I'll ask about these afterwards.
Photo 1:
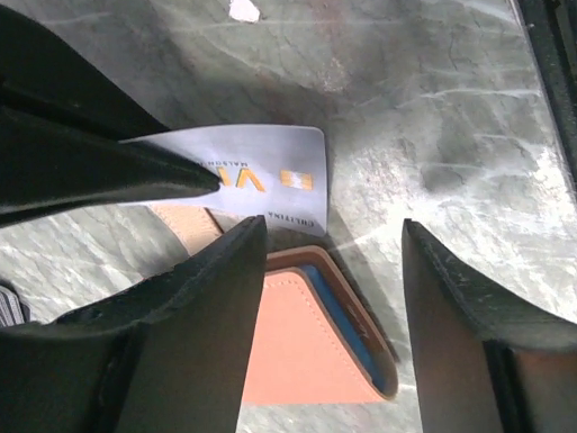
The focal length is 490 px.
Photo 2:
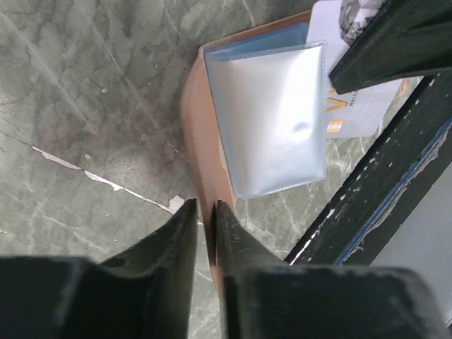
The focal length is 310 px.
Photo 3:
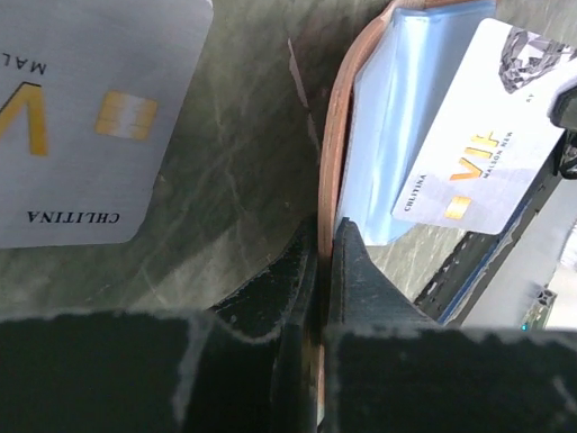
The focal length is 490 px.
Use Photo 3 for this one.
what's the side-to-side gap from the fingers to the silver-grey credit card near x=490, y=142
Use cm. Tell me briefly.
Around 6.0 cm right.

